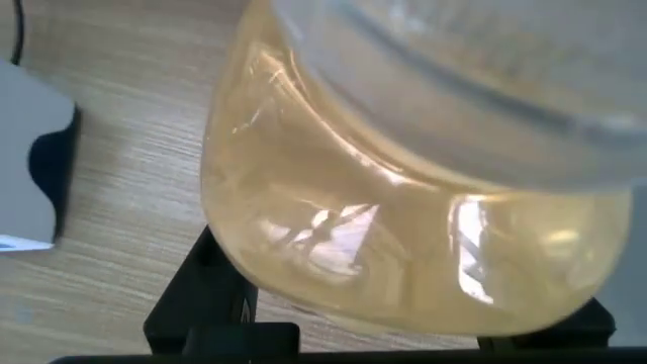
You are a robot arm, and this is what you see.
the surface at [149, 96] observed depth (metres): 0.261
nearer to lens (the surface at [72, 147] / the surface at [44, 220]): surface at [44, 220]
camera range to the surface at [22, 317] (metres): 0.214
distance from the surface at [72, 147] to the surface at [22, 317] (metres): 0.120
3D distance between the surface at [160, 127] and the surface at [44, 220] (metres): 0.095
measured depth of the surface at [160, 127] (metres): 0.253
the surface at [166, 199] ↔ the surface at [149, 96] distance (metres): 0.088
